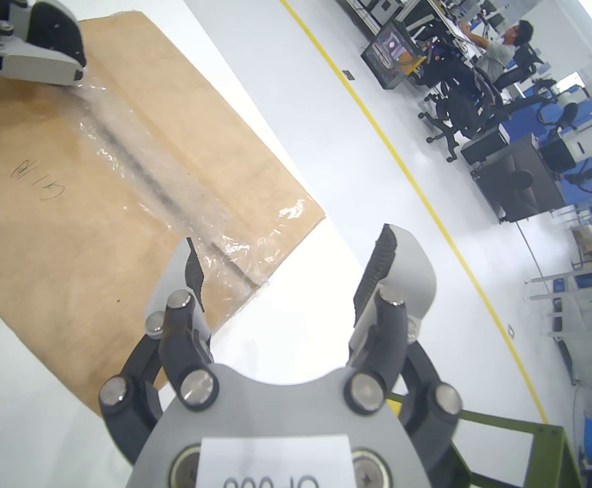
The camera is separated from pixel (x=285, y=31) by 172.8 centimetres.
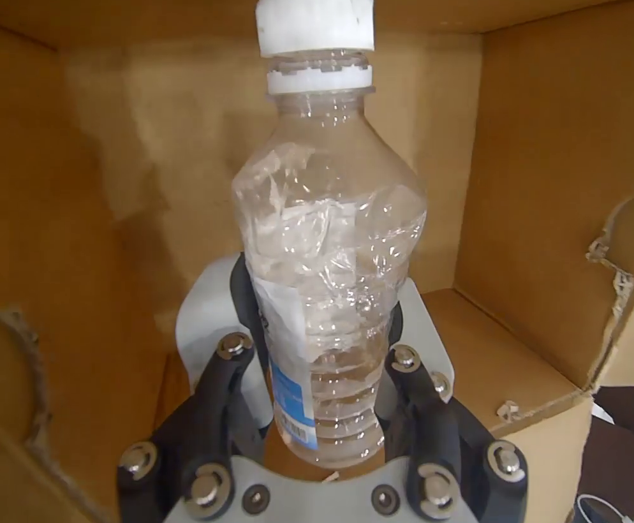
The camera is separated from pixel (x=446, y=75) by 22.6 centimetres.
